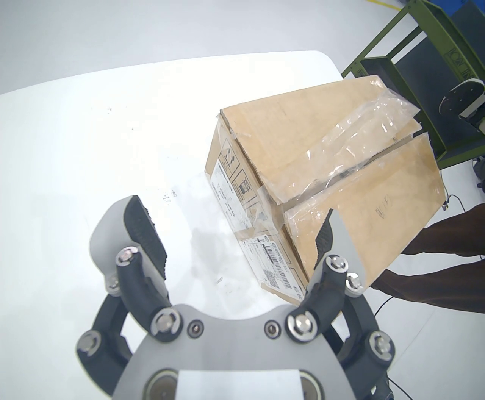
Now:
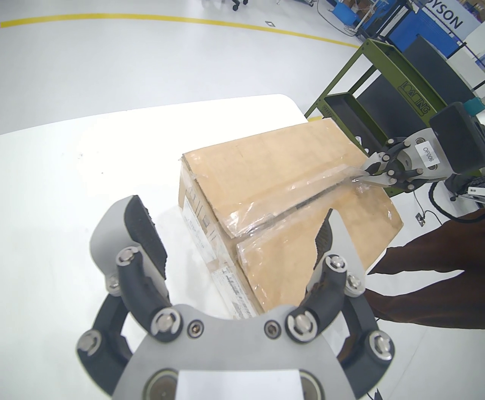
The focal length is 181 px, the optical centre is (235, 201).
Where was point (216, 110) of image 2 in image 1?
[245, 66]
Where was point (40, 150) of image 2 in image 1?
[63, 108]
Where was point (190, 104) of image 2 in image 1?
[216, 60]
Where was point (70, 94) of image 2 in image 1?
[85, 56]
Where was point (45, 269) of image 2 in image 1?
[77, 229]
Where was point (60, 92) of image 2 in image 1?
[75, 53]
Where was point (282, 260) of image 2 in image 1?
hidden
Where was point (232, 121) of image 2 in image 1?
[262, 80]
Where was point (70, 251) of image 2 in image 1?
[100, 212]
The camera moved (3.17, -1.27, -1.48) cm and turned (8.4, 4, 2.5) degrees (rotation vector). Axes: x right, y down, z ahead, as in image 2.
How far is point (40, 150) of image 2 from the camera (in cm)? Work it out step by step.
Same point in image 1: (63, 108)
Lens distortion: too large to triangulate
Depth by eye ≈ 30.9 cm
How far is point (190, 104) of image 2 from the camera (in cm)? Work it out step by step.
Same point in image 1: (216, 60)
Lens distortion: too large to triangulate
Depth by eye ≈ 46.3 cm
